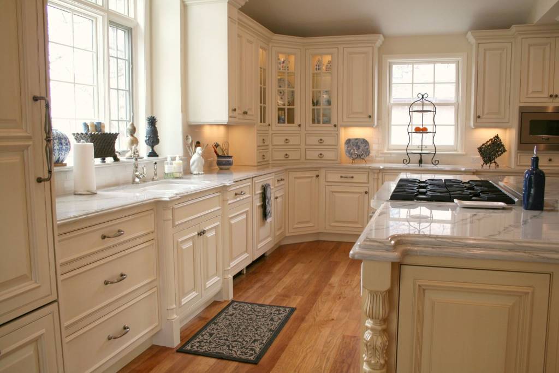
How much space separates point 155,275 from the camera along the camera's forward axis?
2.87 metres

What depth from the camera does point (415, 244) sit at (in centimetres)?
165

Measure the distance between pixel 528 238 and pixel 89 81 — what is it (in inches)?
122

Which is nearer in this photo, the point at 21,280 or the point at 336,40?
the point at 21,280

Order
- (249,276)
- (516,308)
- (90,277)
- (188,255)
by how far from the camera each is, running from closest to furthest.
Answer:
(516,308) < (90,277) < (188,255) < (249,276)

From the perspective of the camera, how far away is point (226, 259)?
3.80 m

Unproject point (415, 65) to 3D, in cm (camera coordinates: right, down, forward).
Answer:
(166, -148, 595)

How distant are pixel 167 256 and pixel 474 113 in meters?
4.04

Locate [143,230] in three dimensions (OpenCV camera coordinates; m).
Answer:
(-0.76, 0.25, 2.72)

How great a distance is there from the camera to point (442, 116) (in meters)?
5.95

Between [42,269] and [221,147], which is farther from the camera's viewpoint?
[221,147]

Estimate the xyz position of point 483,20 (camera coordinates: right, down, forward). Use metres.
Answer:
(2.28, -1.86, 5.45)

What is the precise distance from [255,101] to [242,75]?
1.43ft

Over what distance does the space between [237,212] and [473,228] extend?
8.17ft

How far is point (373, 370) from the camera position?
1648mm

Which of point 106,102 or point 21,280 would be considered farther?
point 106,102

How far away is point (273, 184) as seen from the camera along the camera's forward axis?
5.02 m

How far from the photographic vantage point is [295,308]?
359cm

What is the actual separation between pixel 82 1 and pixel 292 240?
11.0 ft

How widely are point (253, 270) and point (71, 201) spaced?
87.3 inches

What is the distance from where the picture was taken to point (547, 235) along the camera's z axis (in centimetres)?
166

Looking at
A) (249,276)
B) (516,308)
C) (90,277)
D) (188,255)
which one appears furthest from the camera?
(249,276)

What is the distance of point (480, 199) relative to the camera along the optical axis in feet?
8.02
